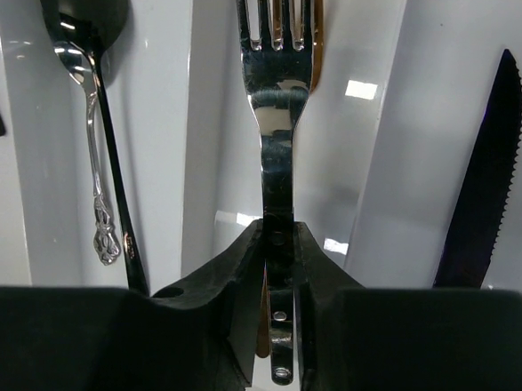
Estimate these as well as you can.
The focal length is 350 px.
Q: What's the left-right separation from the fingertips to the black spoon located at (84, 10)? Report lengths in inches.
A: left: 3.8 in
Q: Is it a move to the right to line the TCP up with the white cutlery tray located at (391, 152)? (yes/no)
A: yes
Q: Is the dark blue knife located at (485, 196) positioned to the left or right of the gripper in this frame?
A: right
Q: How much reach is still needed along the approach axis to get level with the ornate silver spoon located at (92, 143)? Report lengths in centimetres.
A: ~7.3 cm
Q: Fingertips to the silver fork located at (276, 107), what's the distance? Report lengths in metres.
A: ~0.056 m
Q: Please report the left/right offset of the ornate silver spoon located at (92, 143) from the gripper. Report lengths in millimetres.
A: left: 116 mm
